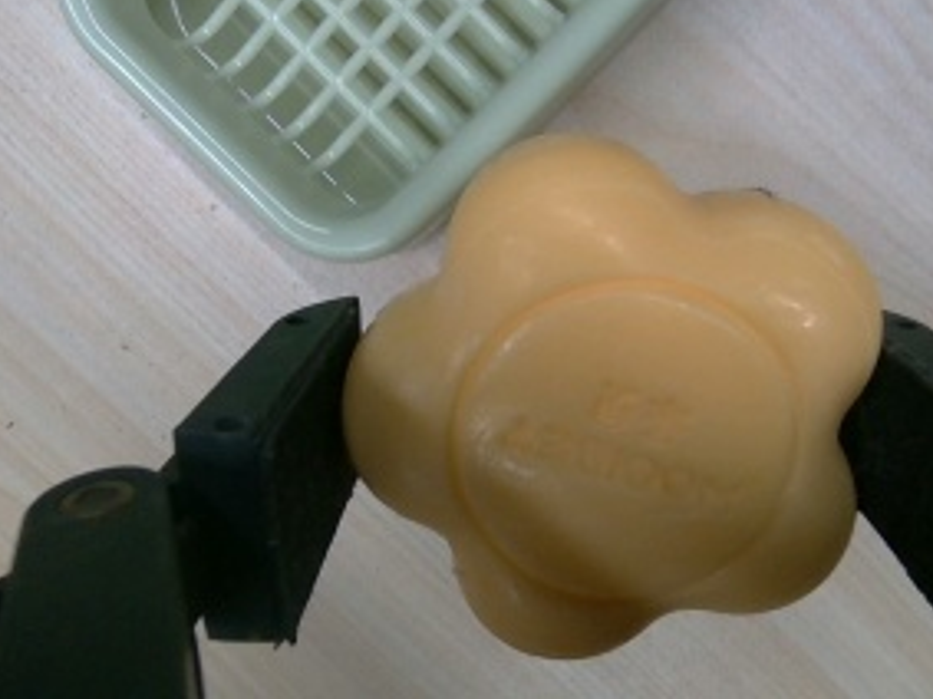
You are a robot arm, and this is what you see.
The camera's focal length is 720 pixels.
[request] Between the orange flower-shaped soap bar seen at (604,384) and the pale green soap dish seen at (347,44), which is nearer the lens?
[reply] The orange flower-shaped soap bar
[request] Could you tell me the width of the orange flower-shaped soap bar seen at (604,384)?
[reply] 2.3 in
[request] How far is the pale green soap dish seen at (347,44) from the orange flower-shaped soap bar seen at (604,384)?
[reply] 4.2 in
